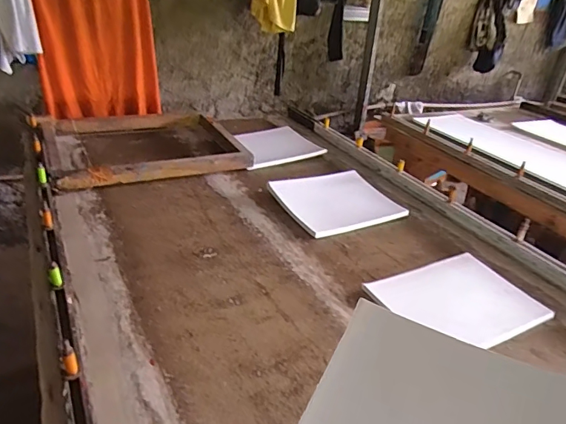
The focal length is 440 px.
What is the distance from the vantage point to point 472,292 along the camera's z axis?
0.788 m

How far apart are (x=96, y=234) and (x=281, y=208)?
1.349ft

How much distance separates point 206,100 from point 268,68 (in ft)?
1.307

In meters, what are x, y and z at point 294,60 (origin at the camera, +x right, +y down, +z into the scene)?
(0.065, -0.884, 2.574)

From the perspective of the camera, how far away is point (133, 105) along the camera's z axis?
2.066 m

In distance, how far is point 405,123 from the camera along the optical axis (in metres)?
1.814

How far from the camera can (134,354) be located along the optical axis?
0.643m

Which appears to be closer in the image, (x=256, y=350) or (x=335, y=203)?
(x=256, y=350)

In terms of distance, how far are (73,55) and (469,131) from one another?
1.642 meters

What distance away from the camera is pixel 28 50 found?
1.792 m

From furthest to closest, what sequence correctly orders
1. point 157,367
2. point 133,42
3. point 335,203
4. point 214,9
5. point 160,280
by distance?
1. point 214,9
2. point 133,42
3. point 335,203
4. point 160,280
5. point 157,367

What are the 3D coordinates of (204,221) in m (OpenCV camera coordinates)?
(-0.175, 0.021, 0.988)

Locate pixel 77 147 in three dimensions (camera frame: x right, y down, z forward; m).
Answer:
(-0.590, -0.186, 1.272)

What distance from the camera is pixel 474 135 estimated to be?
1605 millimetres

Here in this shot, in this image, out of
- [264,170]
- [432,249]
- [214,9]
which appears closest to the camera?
[432,249]

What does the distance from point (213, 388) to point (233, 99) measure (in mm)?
2112

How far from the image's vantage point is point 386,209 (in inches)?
42.38

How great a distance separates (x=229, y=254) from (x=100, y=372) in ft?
1.115

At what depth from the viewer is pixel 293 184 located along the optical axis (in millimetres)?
1140

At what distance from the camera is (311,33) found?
254.1cm

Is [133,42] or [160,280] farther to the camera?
[133,42]

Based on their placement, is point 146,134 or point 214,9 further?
point 214,9

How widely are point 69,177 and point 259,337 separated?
62.4cm
